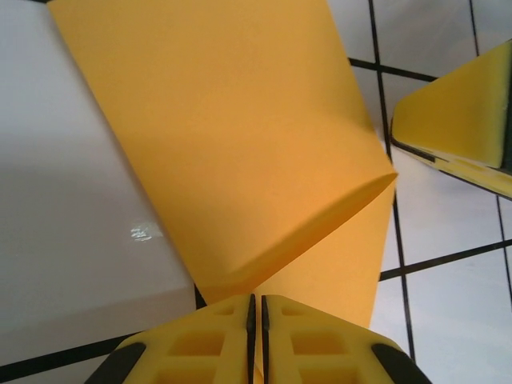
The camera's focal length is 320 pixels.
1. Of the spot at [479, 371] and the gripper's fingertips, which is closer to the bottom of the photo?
the spot at [479, 371]
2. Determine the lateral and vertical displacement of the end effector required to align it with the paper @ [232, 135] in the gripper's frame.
left 9 mm and up 41 mm
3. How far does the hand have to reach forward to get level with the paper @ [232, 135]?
around 40 mm
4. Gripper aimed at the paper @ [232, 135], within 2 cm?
no
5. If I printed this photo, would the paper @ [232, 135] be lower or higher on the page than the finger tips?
higher
